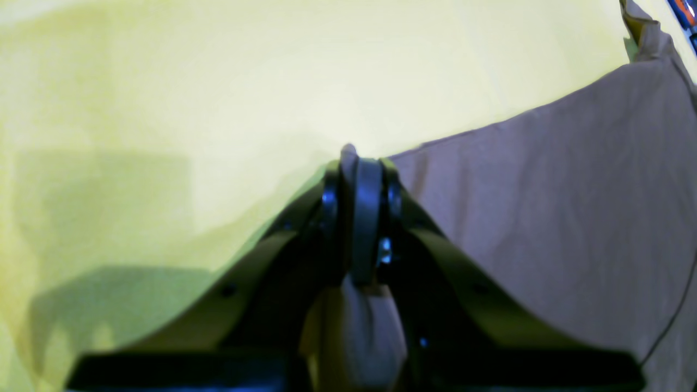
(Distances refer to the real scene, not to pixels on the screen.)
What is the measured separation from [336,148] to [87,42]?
9.2 cm

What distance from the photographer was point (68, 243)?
0.087 m

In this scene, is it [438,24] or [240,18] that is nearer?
[240,18]

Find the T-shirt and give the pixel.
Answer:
(544, 217)

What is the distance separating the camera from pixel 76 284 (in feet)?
0.282

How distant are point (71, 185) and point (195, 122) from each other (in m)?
0.041

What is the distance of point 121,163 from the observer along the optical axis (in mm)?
95

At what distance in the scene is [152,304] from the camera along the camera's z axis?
9.2cm

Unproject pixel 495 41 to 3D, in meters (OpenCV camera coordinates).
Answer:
(0.089, -0.099, 0.185)

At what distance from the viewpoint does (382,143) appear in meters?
0.134

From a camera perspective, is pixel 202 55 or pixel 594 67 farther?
pixel 594 67

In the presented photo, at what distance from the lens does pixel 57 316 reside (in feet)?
0.272

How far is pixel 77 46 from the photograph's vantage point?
96mm

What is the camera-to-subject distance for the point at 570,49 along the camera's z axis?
222 mm

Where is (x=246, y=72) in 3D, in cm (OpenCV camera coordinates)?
(-4.2, -4.9, 11.4)

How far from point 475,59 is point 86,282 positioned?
0.670 ft

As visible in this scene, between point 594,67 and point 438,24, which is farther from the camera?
point 594,67

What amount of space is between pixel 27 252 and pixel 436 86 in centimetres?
17.2
